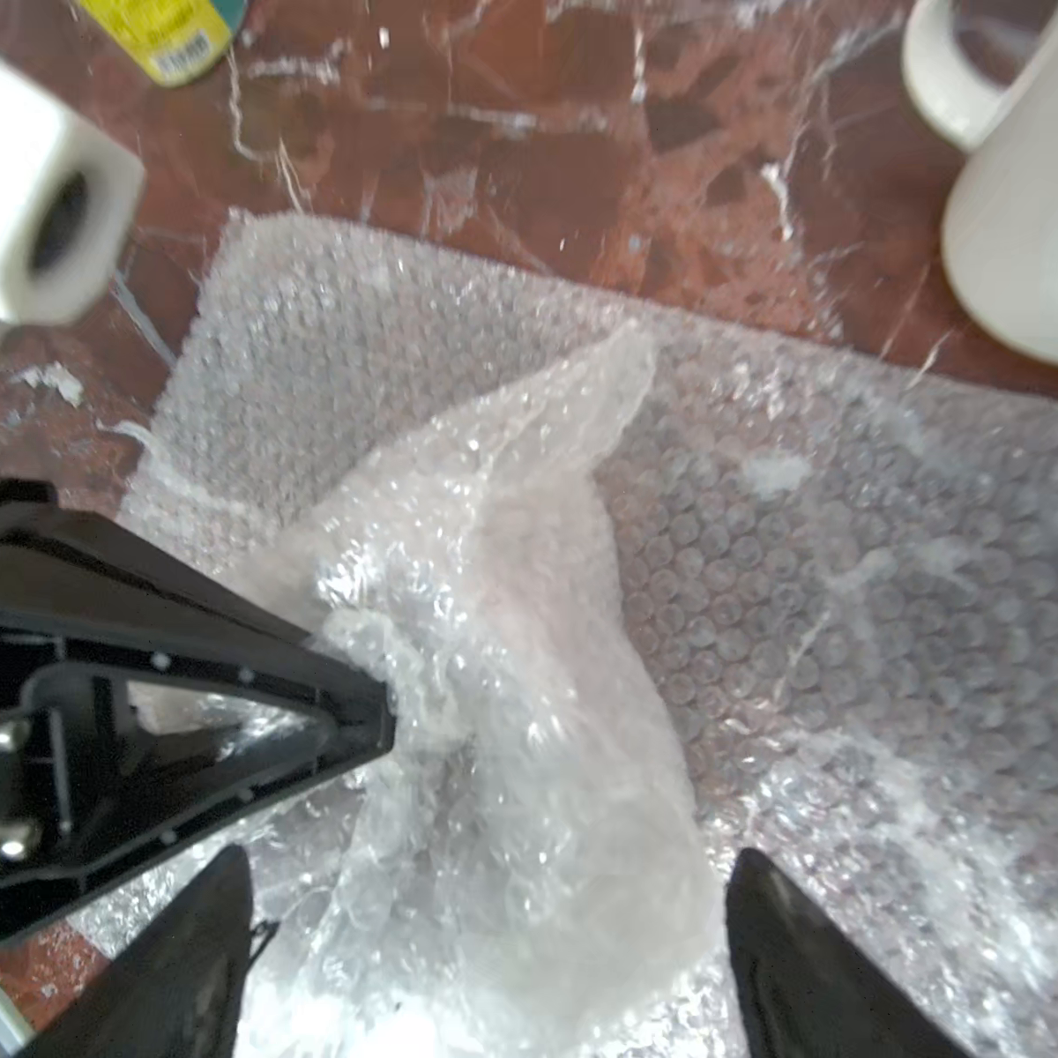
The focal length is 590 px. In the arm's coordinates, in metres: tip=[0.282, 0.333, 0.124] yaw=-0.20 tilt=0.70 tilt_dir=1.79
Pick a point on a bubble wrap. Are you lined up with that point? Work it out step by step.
Bubble wrap: at (982, 619)
Going straight down, the gripper lands at: (596, 751)
Gap right in the picture ~ 0.113 m
Gap up in the picture ~ 0.041 m
Picture right, in the arm's axes = (cos(yaw), sin(yaw)) = (cos(-0.20), sin(-0.20)) = (0.980, -0.199)
Picture up, in the arm's axes = (-sin(yaw), cos(yaw)) = (0.199, 0.980)
Move = gap right * picture right + gap up * picture up = 0.113 * (0.980, -0.199) + 0.041 * (0.199, 0.980) = (0.119, 0.018) m
Target = tip + move = (0.282, 0.333) + (0.119, 0.018) = (0.401, 0.351) m
Distance to move = sqrt(0.119**2 + 0.018**2) = 0.120 m
Lined up (within 0.02 m)? 0.120 >= 0.02, so no
